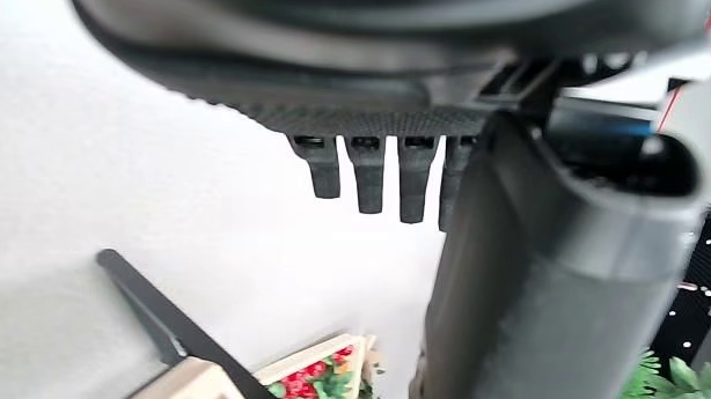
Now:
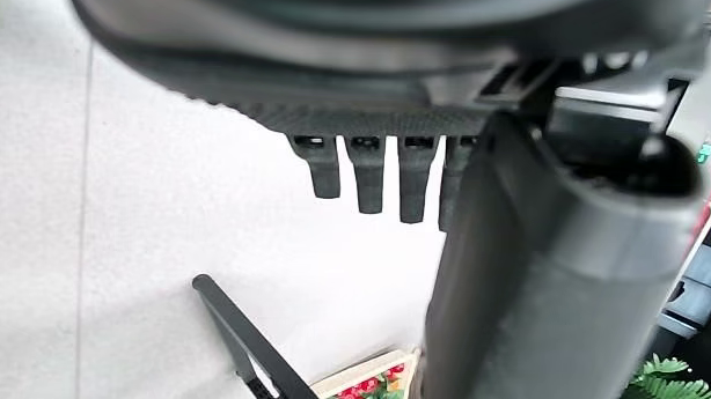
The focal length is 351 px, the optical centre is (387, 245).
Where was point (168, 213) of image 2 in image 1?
[59, 178]
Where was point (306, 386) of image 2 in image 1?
[215, 342]
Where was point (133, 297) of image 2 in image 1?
[26, 273]
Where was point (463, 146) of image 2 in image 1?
on the gripper
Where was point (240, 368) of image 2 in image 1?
[163, 352]
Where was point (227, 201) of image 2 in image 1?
[130, 168]
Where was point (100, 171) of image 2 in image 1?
out of view
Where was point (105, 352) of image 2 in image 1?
[0, 335]
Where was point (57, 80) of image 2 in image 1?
out of view
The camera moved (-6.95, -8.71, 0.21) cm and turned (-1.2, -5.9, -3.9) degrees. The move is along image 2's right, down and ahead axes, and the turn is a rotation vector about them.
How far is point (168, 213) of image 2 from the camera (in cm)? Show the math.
Same point in image 1: (59, 178)
Lens distortion: small
With the camera's turn undone = (59, 178) rotated by (1.2, 5.9, 3.9) degrees = (125, 157)
Disparity in y = 157 − 213 = -56 px
Pixels from centre = 157 − 245 = -88 px
Depth = (focal length × move down − pixels from centre × move ahead) / disparity = (351 × (-8.71) − (-88) × 0.21) / (-56) = (-3057.21 − (-18.48)) / (-56) = -3038.73 / (-56) = 54.3 cm
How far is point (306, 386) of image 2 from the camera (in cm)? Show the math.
Same point in image 1: (215, 342)
Lens distortion: small
With the camera's turn undone = (215, 342) rotated by (1.2, 5.9, 3.9) degrees = (253, 320)
Disparity in y = 320 − 386 = -66 px
Pixels from centre = 320 − 245 = 75 px
Depth = (focal length × move down − pixels from centre × move ahead) / disparity = (351 × (-8.71) − 75 × 0.21) / (-66) = (-3057.21 − 15.75) / (-66) = -3072.96 / (-66) = 46.6 cm
